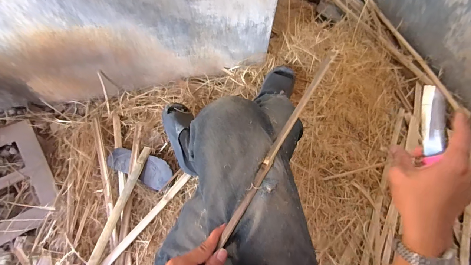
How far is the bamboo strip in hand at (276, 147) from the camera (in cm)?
35.4
